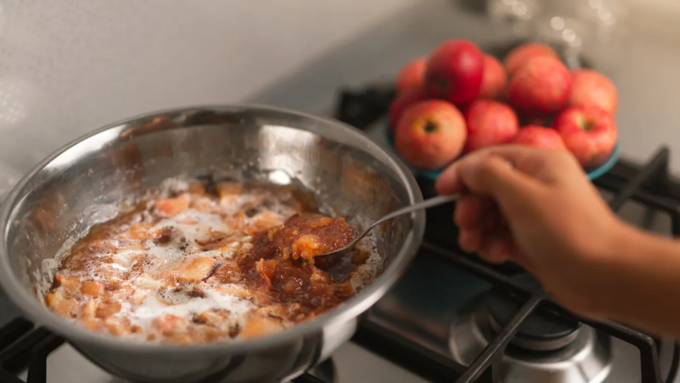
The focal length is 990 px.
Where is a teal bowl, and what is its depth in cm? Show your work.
Position in the image: (436, 173)
Opposite edges: (389, 147), (612, 165)
Apparent size = sqrt((612 - 389)^2 + (165 - 147)^2) = 224 px
Physical size: about 22.4 cm
Depth = focal length * physical size / apparent size = 990 * 22.4 / 224 = 99.0 cm
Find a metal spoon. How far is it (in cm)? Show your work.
Position in the image: (394, 215)
Opposite edges: (314, 257), (460, 193)
Apparent size = sqrt((460 - 314)^2 + (257 - 193)^2) = 159 px
Physical size: about 12.1 cm
Depth = focal length * physical size / apparent size = 990 * 12.1 / 159 = 75.3 cm
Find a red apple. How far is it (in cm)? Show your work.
Position in the image: (430, 134)
Opposite edges: (401, 154), (461, 113)
Apparent size = sqrt((461 - 401)^2 + (154 - 113)^2) = 73 px
Physical size: about 7.2 cm
Depth = focal length * physical size / apparent size = 990 * 7.2 / 73 = 97.6 cm
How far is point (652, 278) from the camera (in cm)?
61.5
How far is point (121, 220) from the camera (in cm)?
87.3
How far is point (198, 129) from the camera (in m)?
0.892
